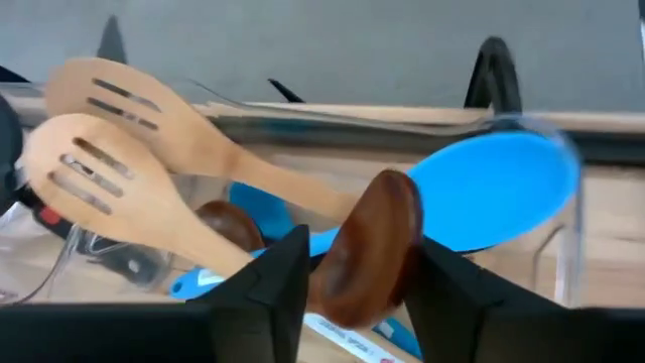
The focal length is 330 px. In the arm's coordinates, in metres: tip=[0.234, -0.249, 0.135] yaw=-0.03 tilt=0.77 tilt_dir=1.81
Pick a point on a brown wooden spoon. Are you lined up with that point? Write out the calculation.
Brown wooden spoon: pixel (373, 251)
Where the gripper would land if lowered vertically: (354, 238)
Error right in the image: about 0.007 m
Error up in the image: about -0.007 m
Image right, in the arm's axes = (cos(yaw), sin(yaw)) = (cos(-0.03), sin(-0.03)) = (1.000, -0.030)
Image up, in the arm's axes = (-sin(yaw), cos(yaw)) = (0.030, 1.000)
Move = error right * image right + error up * image up = 0.007 * (1.000, -0.030) + (-0.007) * (0.030, 1.000) = (0.007, -0.007) m
Goal = tip + move = (0.234, -0.249) + (0.007, -0.007) = (0.241, -0.256) m
Length of the move = sqrt(0.007^2 + (-0.007)^2) = 0.010 m
Lined up (within 0.02 m)? 0.010 < 0.02, so yes
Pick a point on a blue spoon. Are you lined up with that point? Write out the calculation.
Blue spoon: pixel (495, 192)
Where the gripper would land if lowered vertically: (354, 238)
Error right in the image: about 0.059 m
Error up in the image: about 0.031 m
Image right, in the arm's axes = (cos(yaw), sin(yaw)) = (cos(-0.03), sin(-0.03)) = (1.000, -0.030)
Image up, in the arm's axes = (-sin(yaw), cos(yaw)) = (0.030, 1.000)
Move = error right * image right + error up * image up = 0.059 * (1.000, -0.030) + 0.031 * (0.030, 1.000) = (0.060, 0.029) m
Goal = tip + move = (0.234, -0.249) + (0.060, 0.029) = (0.294, -0.220) m
Length of the move = sqrt(0.060^2 + 0.029^2) = 0.067 m
Lined up (within 0.02 m)? 0.067 >= 0.02, so no
